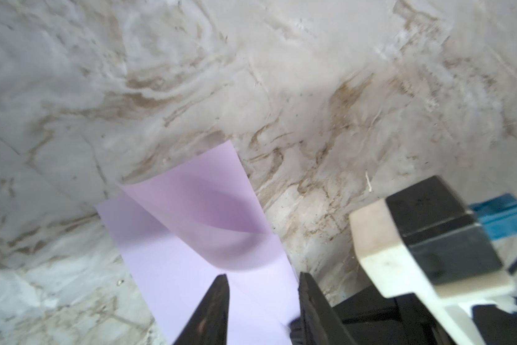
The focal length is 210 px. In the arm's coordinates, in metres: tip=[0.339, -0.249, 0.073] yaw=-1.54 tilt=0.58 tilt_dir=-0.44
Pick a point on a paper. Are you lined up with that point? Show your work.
Paper: pixel (187, 224)
Going straight down, the gripper lands at: (237, 245)
Gap right in the picture ≈ -0.035 m
Gap up in the picture ≈ 0.017 m
Picture right, in the arm's axes = (cos(yaw), sin(yaw)) = (cos(-1.54), sin(-1.54)) = (0.031, -1.000)
Picture up, in the arm's axes = (-sin(yaw), cos(yaw)) = (1.000, 0.031)
Move = gap right × picture right + gap up × picture up = -0.035 × (0.031, -1.000) + 0.017 × (1.000, 0.031) = (0.016, 0.036) m
Goal = tip + move = (0.339, -0.249) + (0.016, 0.036) = (0.355, -0.213) m
Distance to move = √(0.016² + 0.036²) = 0.039 m
Lined up (within 0.02 m)? 0.039 ≥ 0.02, so no
